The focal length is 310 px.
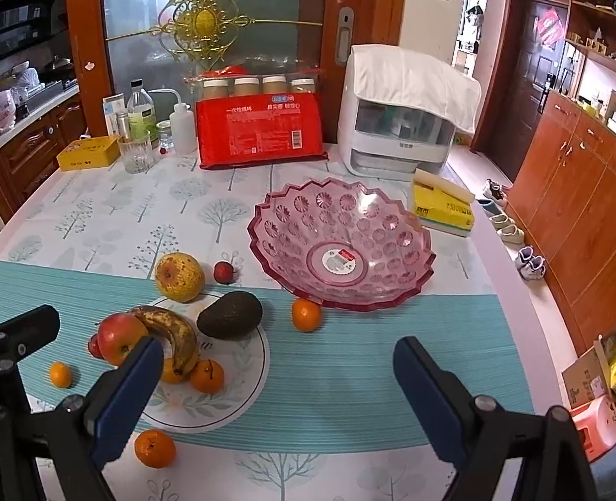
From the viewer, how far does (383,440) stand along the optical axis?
29.7cm

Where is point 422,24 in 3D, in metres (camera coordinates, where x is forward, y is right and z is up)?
(0.566, 0.302, 0.559)

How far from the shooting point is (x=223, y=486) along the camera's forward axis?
241mm

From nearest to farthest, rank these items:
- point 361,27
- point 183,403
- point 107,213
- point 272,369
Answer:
1. point 183,403
2. point 272,369
3. point 107,213
4. point 361,27

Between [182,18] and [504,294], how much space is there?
3.157ft

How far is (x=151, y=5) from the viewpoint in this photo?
528 millimetres

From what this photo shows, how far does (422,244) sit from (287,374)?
0.278 m

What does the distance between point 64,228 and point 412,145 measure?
0.759 meters

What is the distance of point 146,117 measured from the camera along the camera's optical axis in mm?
645

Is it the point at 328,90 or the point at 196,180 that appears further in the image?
the point at 328,90

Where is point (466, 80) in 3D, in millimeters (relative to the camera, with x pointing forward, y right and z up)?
(523, 355, 365)

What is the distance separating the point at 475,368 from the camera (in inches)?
14.53

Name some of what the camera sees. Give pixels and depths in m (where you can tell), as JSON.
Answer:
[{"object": "yellow pear", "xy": [178, 276], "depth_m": 0.371}, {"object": "red apple", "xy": [120, 337], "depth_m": 0.291}, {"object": "brown banana", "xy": [173, 328], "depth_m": 0.335}, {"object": "avocado", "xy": [230, 314], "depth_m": 0.348}, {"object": "white plate", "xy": [238, 388], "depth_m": 0.327}, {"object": "empty pink glass bowl", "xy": [341, 244]}]

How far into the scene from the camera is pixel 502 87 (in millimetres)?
2368

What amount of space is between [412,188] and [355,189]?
14.8cm

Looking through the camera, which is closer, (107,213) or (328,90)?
(107,213)

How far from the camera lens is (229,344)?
0.367m

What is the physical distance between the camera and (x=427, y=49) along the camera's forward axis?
24.22 inches
